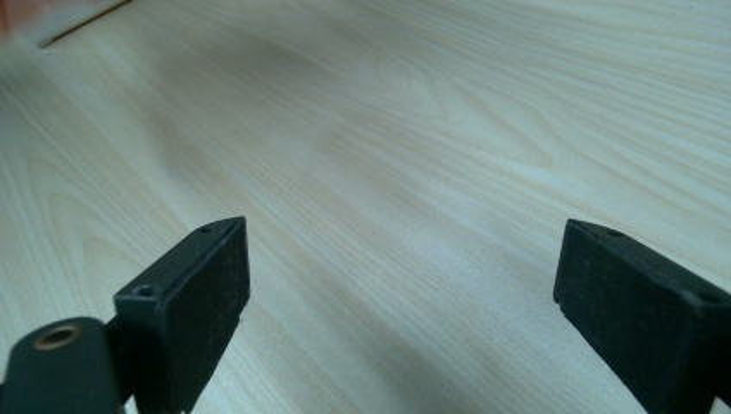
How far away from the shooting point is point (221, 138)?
0.675 ft

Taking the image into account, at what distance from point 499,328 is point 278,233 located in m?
0.10

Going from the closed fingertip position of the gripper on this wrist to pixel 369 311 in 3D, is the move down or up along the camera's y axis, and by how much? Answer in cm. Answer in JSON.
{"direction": "down", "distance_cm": 3.4}

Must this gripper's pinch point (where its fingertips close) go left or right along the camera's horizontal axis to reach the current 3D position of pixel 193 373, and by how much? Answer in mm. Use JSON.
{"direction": "left", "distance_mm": 40}

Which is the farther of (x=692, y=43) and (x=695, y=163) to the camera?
(x=692, y=43)

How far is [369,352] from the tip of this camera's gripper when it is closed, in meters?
0.05

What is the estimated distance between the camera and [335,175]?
7.21 inches

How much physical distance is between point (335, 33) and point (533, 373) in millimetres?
220

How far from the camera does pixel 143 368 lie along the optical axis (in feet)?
0.20

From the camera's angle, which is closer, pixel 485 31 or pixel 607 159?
pixel 607 159

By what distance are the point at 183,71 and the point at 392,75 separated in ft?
0.45

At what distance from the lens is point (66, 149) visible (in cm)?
21.8

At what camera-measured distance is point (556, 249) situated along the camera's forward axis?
150mm

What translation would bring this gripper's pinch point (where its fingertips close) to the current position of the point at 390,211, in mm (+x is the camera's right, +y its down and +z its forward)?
(3, -4, 56)

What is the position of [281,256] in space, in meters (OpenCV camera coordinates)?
(-0.036, 0.021, 0.163)

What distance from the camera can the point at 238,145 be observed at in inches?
7.93

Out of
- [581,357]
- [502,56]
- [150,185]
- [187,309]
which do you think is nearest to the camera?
[187,309]

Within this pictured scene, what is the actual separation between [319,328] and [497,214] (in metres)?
0.09

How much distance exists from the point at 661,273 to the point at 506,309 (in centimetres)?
7.6

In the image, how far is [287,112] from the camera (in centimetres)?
21.0

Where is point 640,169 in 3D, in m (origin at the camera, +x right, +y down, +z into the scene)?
(0.122, -0.016, 0.164)

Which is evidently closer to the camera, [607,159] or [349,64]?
[607,159]

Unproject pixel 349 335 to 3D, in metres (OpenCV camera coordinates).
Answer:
(-0.006, 0.049, 0.141)

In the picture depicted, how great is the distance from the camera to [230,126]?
0.21 meters

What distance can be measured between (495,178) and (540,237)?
33 mm

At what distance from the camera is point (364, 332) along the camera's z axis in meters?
0.14

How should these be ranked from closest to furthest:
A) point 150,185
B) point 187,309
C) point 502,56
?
point 187,309 < point 150,185 < point 502,56
